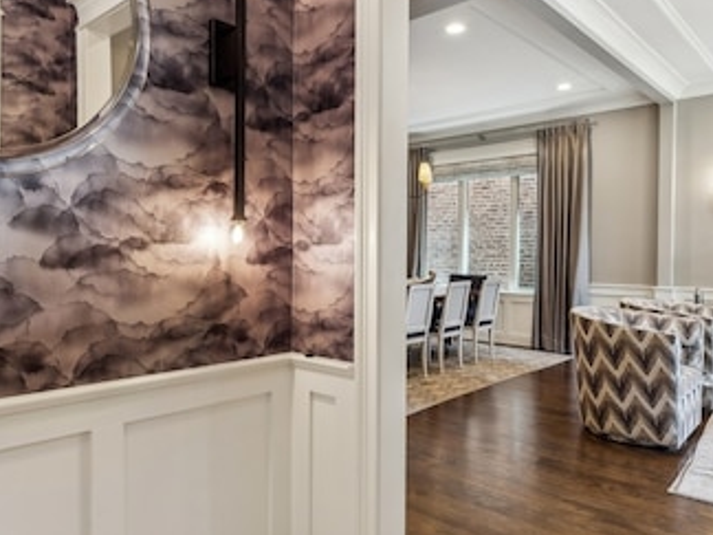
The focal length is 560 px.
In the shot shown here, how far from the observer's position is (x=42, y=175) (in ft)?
4.59

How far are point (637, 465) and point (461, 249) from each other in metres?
4.89

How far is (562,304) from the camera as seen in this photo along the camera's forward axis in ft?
22.7

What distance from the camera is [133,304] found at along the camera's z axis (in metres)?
1.60

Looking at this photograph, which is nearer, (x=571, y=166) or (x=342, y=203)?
(x=342, y=203)

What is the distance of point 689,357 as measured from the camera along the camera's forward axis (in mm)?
3755

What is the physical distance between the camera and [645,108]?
21.3 ft

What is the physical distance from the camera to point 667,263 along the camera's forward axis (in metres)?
6.26

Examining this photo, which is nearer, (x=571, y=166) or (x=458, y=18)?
(x=458, y=18)

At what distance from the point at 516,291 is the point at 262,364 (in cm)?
609

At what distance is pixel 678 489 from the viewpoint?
9.85 ft

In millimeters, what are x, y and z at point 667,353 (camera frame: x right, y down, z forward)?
(1868, 515, 3485)

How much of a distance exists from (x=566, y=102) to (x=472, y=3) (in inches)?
118

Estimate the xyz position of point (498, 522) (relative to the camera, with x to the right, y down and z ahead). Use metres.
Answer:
(0.65, 1.18, 2.63)

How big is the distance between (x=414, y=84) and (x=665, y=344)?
3778 mm

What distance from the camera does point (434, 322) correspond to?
6172 millimetres

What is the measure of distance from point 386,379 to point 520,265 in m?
6.12

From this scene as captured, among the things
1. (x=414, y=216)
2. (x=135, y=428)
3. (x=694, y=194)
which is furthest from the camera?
(x=414, y=216)

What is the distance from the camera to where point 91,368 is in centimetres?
151

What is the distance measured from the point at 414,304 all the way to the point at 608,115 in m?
3.59

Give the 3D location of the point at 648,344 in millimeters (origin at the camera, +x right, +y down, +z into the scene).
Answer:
(1773, 468, 3527)

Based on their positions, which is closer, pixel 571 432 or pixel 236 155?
pixel 236 155

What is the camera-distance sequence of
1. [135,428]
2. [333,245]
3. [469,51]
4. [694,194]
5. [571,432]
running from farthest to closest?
[694,194]
[469,51]
[571,432]
[333,245]
[135,428]
